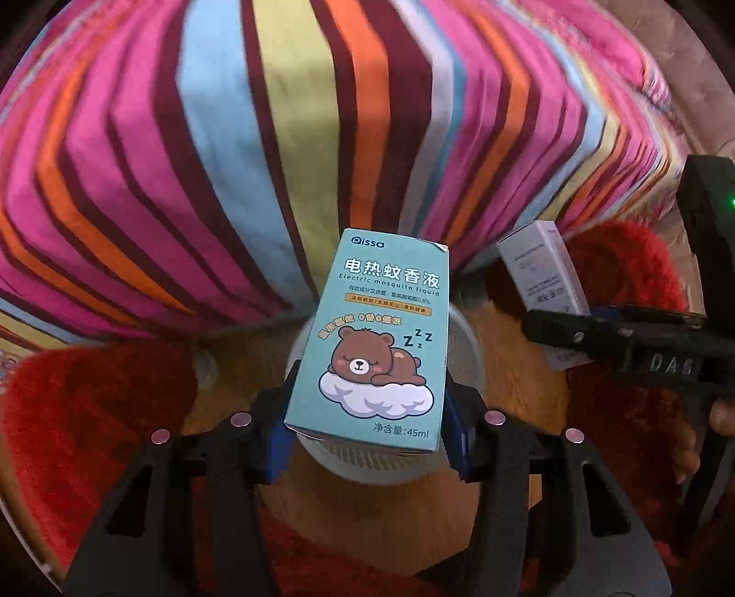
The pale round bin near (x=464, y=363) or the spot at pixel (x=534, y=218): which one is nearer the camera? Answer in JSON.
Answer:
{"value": "spot at pixel (x=534, y=218)"}
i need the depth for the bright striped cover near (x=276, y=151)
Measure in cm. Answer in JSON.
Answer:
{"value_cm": 11.9}
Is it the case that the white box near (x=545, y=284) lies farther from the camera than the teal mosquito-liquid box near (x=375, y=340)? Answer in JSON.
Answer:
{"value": true}
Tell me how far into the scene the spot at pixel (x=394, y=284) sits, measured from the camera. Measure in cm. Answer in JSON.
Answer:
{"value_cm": 10.4}
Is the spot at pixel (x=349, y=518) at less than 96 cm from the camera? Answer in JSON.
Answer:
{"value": true}
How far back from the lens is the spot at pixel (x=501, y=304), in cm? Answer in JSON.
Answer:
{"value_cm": 44.1}
